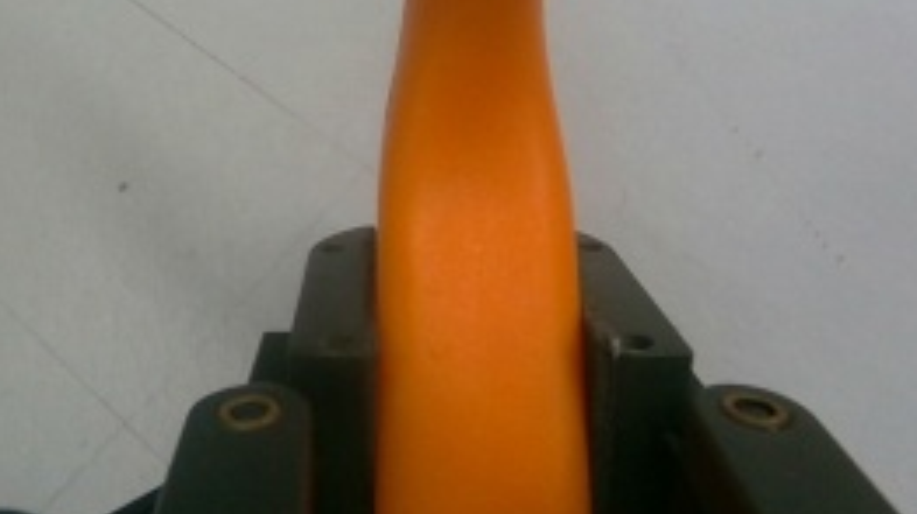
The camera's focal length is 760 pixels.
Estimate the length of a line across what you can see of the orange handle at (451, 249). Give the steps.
True size ≈ 2.2 cm
Edges: (378, 251), (571, 246)
Size in pixels = sqrt((571 - 378)^2 + (251 - 246)^2) = 193 px
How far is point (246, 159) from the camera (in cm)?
21.8
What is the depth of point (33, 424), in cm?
19.1
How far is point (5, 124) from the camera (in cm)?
22.6
